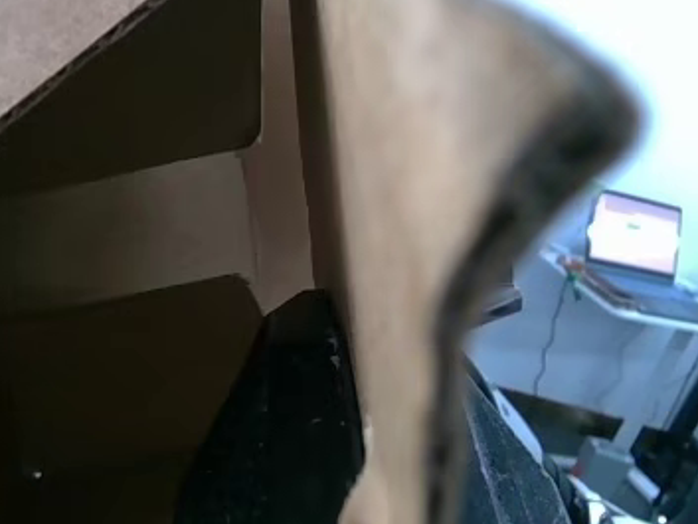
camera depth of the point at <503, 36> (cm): 7.5
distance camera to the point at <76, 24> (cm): 5.8
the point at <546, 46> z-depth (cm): 7.3
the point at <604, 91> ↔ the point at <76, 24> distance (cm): 4.5
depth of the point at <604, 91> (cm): 6.9
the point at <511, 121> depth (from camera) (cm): 7.0
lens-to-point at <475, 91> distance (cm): 7.4
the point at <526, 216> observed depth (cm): 6.8
